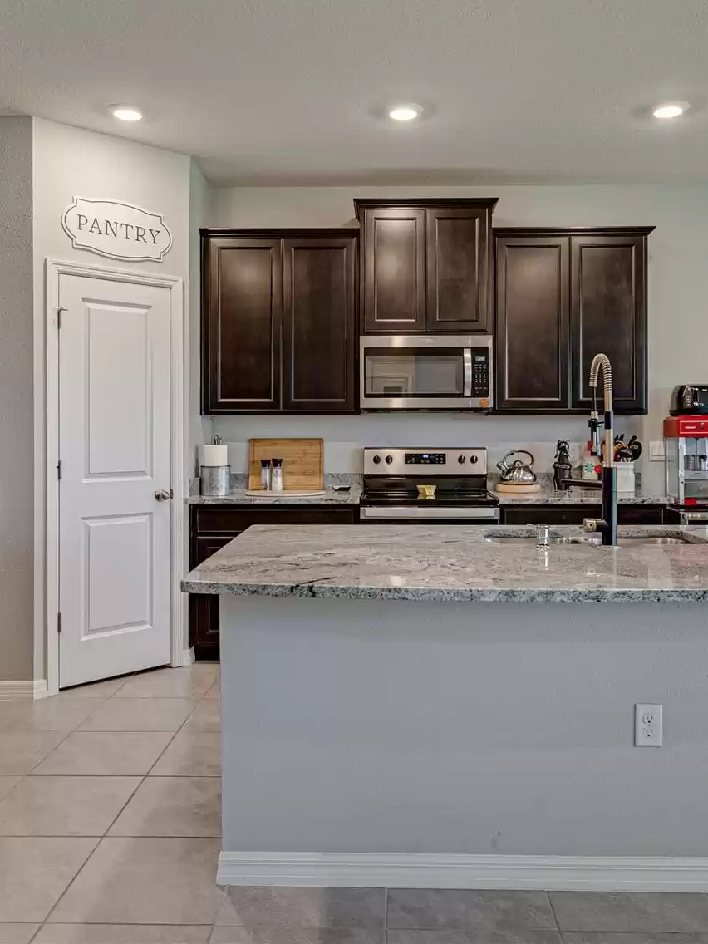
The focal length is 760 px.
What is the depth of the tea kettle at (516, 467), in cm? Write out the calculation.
Edge pixels: (495, 466), (534, 466)
Real size ~ 22.1 cm
Size in the image = 534 - 495 = 39 px
Depth = focal length * real size / size in the image = 760 * 22.1 / 39 = 430.7 cm
